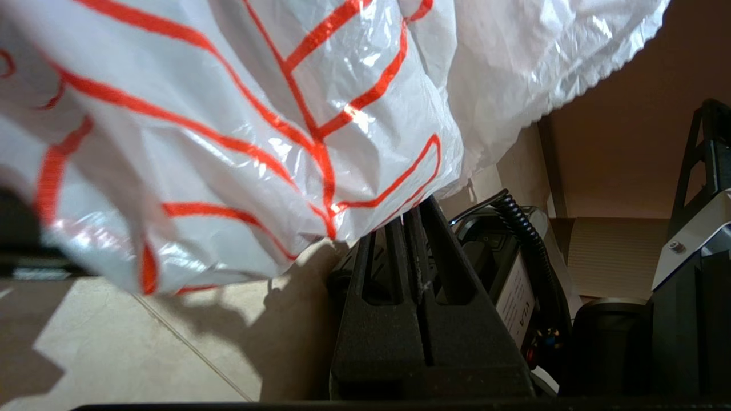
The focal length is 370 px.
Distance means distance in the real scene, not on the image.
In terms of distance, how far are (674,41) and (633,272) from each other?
23.08 inches

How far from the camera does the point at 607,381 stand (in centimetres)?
33.1

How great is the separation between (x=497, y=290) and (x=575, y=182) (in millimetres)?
981

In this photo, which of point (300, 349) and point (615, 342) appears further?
point (300, 349)

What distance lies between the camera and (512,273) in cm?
36.1

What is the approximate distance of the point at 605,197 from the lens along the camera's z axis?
112.7 cm

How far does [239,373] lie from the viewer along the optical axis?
41.8cm

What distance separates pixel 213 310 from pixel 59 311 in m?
0.136

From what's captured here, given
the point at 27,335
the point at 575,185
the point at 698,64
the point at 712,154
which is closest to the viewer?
the point at 27,335

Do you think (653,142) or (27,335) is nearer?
(27,335)

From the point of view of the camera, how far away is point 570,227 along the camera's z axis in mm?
1161

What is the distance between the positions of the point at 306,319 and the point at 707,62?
103.8cm

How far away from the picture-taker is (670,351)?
28.6 cm

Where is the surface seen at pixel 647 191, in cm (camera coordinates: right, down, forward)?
(80.8, -5.6, 105.2)

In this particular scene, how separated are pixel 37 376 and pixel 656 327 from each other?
50.9 centimetres

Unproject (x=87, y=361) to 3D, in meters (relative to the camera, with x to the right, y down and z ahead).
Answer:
(-0.240, 0.130, 0.317)

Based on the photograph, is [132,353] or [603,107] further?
[603,107]

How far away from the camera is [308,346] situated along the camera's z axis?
19.32 inches

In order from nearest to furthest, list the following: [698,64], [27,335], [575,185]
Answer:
[27,335] → [698,64] → [575,185]

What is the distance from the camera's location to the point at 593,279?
1.039 meters

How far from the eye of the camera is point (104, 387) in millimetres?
325

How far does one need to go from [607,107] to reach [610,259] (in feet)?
1.405

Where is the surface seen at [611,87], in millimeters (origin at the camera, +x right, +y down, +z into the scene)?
(642, -324, 958)
